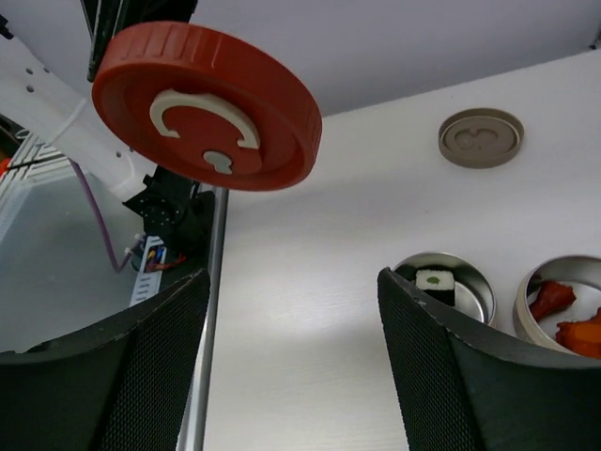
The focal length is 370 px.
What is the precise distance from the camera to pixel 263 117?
17.4 cm

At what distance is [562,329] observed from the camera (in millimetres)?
348

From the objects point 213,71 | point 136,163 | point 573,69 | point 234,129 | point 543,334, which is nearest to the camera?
point 213,71

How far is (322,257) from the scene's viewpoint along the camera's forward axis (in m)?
0.504

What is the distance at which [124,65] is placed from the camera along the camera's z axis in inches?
5.84

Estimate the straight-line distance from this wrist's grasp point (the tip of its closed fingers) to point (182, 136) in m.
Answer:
0.106

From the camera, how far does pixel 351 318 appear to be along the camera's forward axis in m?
0.440

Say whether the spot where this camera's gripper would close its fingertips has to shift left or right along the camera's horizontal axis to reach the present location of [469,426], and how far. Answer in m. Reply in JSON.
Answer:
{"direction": "right", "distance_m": 0.038}

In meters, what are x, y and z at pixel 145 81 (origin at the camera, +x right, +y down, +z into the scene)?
(-0.071, -0.067, 0.167)

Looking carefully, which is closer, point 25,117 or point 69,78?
point 25,117

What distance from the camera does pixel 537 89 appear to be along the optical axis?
1.932ft

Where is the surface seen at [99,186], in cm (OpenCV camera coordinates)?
(-41.7, -8.7, 75.7)

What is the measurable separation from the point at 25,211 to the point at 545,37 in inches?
42.74

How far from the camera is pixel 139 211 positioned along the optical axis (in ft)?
1.569

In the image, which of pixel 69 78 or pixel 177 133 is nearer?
pixel 177 133

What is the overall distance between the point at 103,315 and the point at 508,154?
0.627 m

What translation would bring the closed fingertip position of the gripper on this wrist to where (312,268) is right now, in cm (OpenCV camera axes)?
(2.0, 3.3, 34.9)

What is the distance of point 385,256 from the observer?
479 millimetres

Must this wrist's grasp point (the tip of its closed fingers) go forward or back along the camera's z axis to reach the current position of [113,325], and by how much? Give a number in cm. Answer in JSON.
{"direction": "back", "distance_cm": 5.8}

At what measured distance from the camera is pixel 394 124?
2.070 ft

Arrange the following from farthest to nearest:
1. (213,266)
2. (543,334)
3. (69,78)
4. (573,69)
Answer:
(69,78) > (573,69) > (213,266) > (543,334)

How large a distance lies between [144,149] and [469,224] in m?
0.406

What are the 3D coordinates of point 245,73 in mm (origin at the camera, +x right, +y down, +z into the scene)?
(-22, -62, 147)

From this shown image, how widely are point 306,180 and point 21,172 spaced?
0.750 m

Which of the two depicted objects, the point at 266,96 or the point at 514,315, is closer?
the point at 266,96

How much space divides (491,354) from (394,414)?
0.339 meters

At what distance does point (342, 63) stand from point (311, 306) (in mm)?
473
